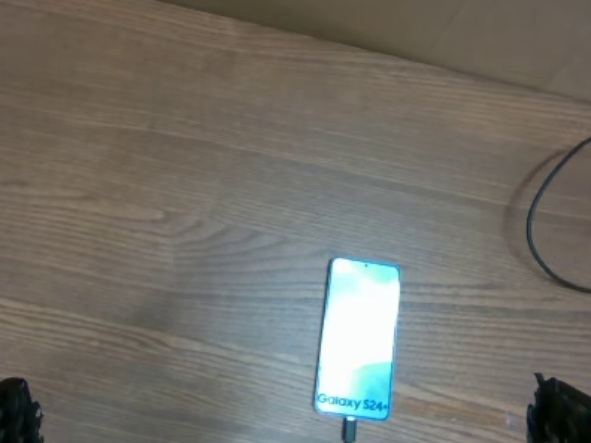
### From the camera's point of view, which is nearer: pixel (x=560, y=397) or pixel (x=402, y=242)?
pixel (x=560, y=397)

### If I'm looking through this camera, how far away is the cardboard-coloured wall at (x=508, y=27) (cm)? Leave out the unit.
53.1

### i need the depth for pixel (x=227, y=54)
Report lengths in cm. Leave out the unit.
56.9

### depth of pixel (x=412, y=209)
Report lengths in cm. Leave out the unit.
54.9

### How far is pixel (x=314, y=157) from where the picture was taken (cm)? Leave out the unit.
54.9

